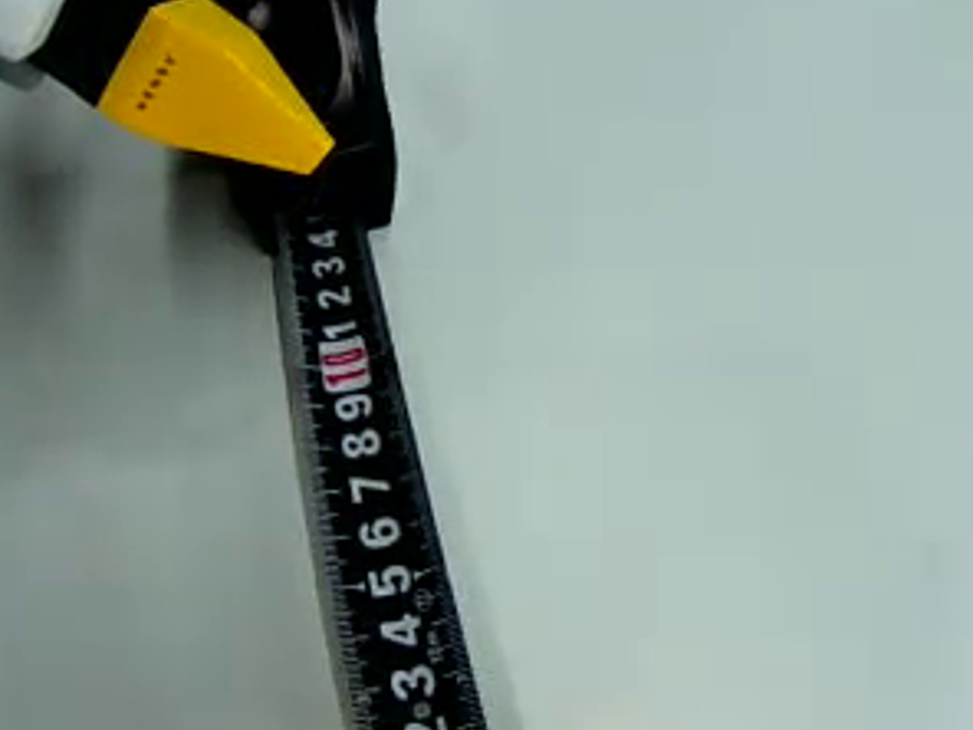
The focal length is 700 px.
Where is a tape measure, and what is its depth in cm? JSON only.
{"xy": [402, 665], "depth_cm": 12.0}
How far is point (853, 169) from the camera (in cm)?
19.2
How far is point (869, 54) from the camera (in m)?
0.224
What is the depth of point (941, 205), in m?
0.187
